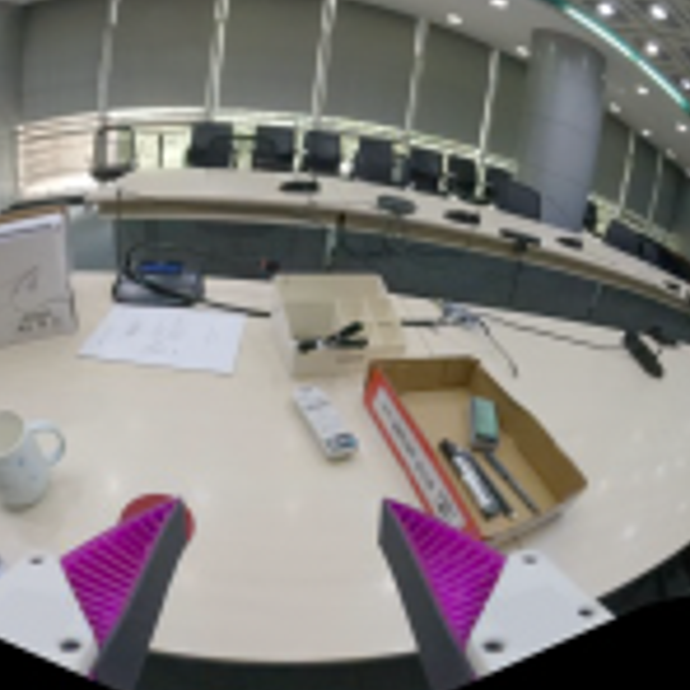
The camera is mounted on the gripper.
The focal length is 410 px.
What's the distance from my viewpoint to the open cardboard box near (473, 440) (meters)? 0.61
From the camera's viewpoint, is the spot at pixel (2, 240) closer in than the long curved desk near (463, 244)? yep
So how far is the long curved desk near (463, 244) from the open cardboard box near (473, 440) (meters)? 1.67
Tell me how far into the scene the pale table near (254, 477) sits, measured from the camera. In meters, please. 0.49
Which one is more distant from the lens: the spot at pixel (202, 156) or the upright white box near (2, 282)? spot at pixel (202, 156)
